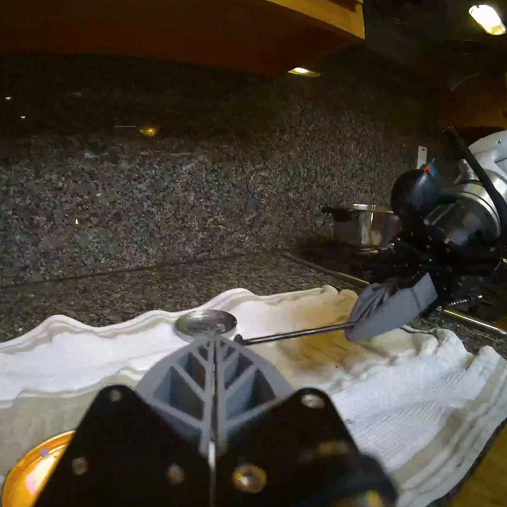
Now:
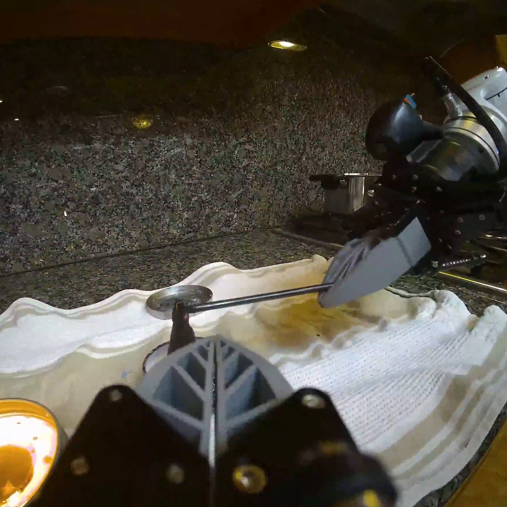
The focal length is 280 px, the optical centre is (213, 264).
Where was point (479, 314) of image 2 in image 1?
[475, 352]
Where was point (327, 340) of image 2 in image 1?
[345, 372]
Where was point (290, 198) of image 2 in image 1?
[299, 223]
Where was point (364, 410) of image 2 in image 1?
[380, 436]
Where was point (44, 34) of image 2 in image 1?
[77, 50]
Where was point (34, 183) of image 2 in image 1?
[59, 197]
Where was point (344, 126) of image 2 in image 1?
[353, 157]
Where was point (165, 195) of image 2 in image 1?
[183, 215]
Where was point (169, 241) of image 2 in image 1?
[183, 259]
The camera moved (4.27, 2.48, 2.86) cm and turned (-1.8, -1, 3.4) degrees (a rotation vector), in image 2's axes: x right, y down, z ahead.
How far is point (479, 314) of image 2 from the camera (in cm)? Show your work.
Same point in image 1: (475, 352)
Lens distortion: too large to triangulate
Estimated depth ≈ 26.0 cm
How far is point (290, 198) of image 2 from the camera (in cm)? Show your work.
Same point in image 1: (299, 223)
Lens distortion: small
Corrected for the turn = (299, 223) rotated by (1.8, 1, -3.4) degrees = (302, 208)
Disparity in x = 302 − 290 = 12 px
Pixels from centre = 302 − 213 = 89 px
Depth = (focal length × move right − pixels from centre × move ahead) ÷ disparity = (280 × 4.27 − 89 × 2.86) ÷ 12 = (1195.6 − 254.54) ÷ 12 = 941.06 ÷ 12 = 78.4 cm
